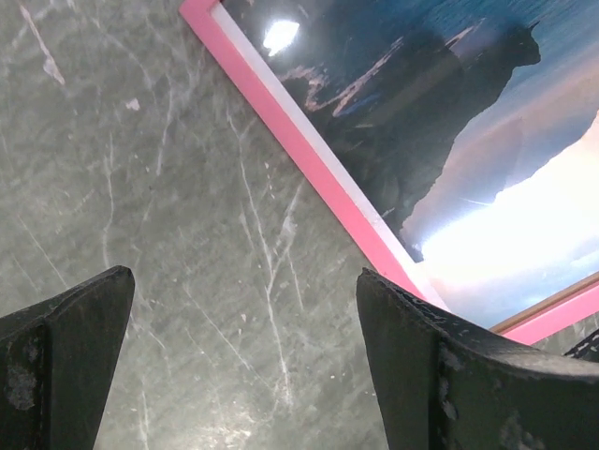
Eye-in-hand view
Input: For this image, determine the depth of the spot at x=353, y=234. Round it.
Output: about 0.40 metres
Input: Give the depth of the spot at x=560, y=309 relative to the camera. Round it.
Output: about 0.40 metres
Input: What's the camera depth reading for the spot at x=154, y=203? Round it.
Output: about 0.36 metres
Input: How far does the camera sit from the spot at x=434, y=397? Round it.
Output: about 0.09 metres
